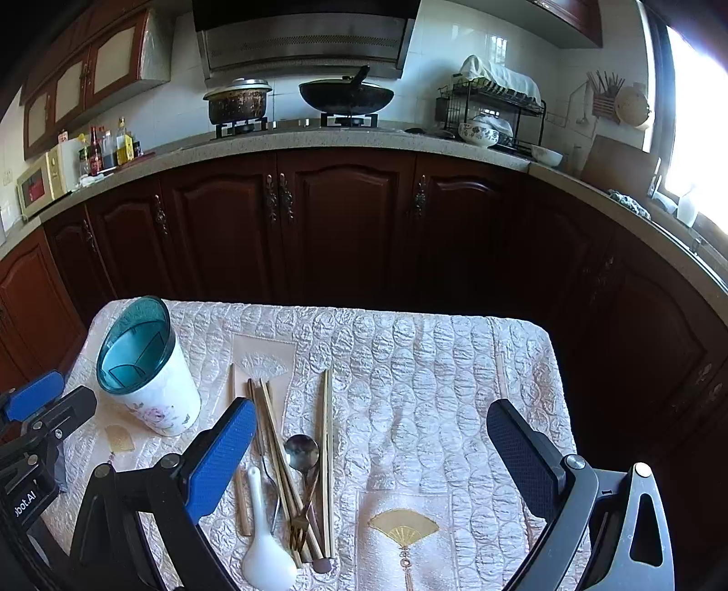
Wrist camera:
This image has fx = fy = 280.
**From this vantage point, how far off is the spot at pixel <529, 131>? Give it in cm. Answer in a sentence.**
The estimated depth of the spot at pixel <529, 131> from the camera is 95.4 cm.

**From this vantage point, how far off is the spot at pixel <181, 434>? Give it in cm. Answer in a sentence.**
The estimated depth of the spot at pixel <181, 434> from the camera is 28.1 cm.

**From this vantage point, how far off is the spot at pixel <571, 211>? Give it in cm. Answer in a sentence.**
The estimated depth of the spot at pixel <571, 211> from the camera is 56.2 cm.

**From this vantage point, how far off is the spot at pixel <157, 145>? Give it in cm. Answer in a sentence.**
The estimated depth of the spot at pixel <157, 145> from the camera is 87.6 cm.

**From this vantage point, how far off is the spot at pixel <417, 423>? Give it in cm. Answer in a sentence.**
The estimated depth of the spot at pixel <417, 423> from the camera is 32.3 cm.

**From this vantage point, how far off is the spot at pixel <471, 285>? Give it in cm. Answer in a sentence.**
The estimated depth of the spot at pixel <471, 285> from the camera is 101.1 cm.

